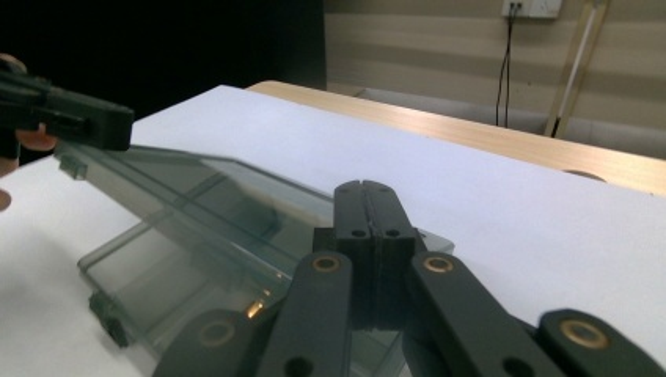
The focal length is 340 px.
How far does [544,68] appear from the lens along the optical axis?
1.22m

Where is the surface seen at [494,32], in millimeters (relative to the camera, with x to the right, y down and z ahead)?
(587, -567, 1233)

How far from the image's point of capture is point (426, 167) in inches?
13.35

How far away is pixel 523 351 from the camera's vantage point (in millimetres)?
49

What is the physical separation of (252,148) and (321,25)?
1002 mm

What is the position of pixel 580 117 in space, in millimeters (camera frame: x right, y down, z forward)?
(922, -264, 1260)

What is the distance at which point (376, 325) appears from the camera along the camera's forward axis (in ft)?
0.26

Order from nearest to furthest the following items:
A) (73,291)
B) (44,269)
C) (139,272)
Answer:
(139,272), (73,291), (44,269)

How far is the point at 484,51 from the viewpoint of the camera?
1.28 m

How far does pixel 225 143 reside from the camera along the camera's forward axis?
422 mm

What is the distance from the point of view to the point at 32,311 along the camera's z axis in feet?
0.79

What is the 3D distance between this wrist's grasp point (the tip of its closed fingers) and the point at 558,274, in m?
0.19

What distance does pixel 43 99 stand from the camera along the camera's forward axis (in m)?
0.18

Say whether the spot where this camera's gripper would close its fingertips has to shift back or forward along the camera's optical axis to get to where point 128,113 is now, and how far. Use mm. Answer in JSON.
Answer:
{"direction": "forward", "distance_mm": 72}

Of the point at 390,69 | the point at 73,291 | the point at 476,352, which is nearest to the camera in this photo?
the point at 476,352

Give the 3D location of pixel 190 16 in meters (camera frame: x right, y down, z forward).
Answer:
(-0.368, -0.446, 0.882)

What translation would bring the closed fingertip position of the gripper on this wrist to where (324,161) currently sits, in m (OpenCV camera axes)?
(-0.017, -0.035, 0.254)

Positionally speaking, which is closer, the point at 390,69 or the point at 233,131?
the point at 233,131

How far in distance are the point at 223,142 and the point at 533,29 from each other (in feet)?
4.00

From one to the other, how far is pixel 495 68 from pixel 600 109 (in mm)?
387

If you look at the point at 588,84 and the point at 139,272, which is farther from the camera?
the point at 588,84

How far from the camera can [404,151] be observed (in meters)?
0.37

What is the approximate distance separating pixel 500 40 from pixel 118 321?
1.42m

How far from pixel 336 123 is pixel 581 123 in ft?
4.14

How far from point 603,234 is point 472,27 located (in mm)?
1238

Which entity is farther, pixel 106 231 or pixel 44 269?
pixel 106 231

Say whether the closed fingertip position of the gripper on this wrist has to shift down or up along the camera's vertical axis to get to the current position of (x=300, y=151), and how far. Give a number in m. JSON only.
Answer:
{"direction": "up", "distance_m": 0.048}
